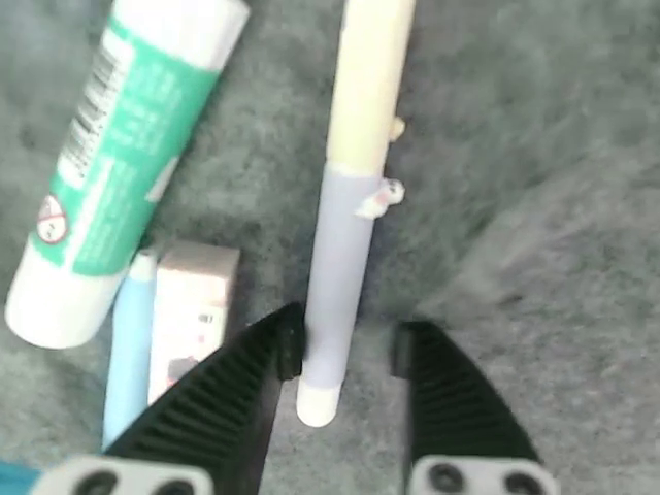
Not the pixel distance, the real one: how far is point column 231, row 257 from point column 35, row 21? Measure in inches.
2.6 inches
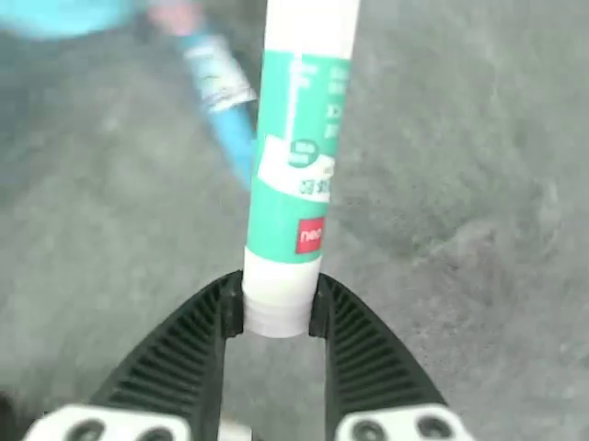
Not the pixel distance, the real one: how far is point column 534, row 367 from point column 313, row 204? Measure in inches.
8.9 inches
